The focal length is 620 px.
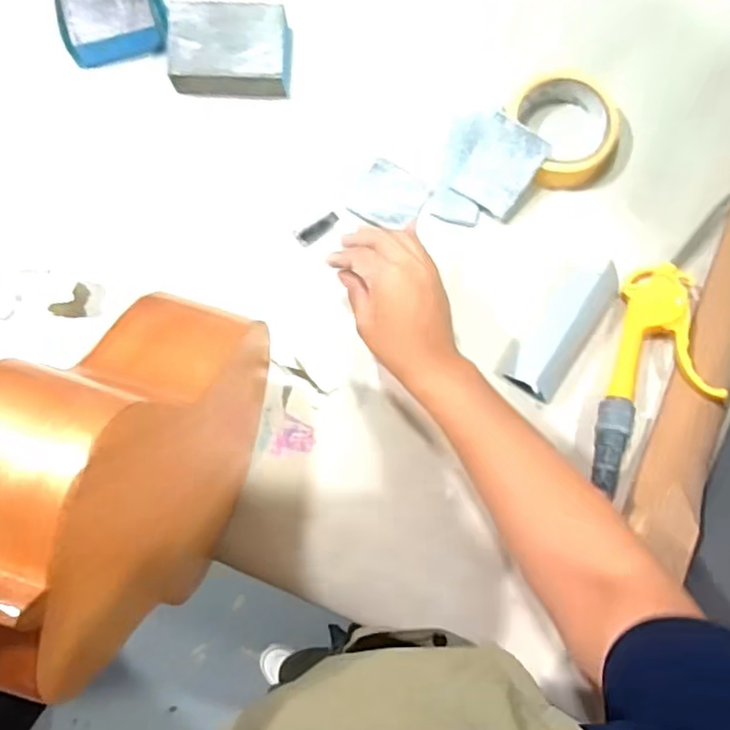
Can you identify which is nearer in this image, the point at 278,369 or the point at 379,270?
the point at 379,270

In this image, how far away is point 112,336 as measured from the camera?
37.3 cm

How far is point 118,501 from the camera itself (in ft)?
0.91

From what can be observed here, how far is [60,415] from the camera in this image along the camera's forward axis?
254 millimetres

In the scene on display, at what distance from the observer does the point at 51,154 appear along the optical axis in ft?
1.91

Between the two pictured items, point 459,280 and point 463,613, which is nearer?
point 463,613

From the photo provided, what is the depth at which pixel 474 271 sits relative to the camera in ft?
1.80

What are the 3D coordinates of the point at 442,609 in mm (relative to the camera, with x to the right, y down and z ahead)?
(63, 199, 474)

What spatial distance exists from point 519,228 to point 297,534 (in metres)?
0.33

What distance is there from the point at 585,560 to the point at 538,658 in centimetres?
15.5

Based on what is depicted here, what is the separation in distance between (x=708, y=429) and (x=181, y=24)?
1.822 ft

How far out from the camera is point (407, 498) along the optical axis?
49.7cm

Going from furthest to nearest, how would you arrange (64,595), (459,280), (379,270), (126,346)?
(459,280), (379,270), (126,346), (64,595)

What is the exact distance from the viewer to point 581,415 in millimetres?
508

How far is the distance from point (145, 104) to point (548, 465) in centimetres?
47.1

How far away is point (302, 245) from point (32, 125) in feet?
0.84

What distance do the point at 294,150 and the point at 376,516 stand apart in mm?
326

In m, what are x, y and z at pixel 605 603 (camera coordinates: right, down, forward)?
(0.141, 0.140, 0.337)

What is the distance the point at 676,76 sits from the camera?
0.58 meters

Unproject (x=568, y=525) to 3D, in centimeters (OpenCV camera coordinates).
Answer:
(12.5, 9.9, 36.1)

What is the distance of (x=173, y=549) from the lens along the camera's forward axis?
0.37 metres

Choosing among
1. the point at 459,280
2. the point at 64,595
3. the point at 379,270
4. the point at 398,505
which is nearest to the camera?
the point at 64,595

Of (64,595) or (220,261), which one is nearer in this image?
(64,595)
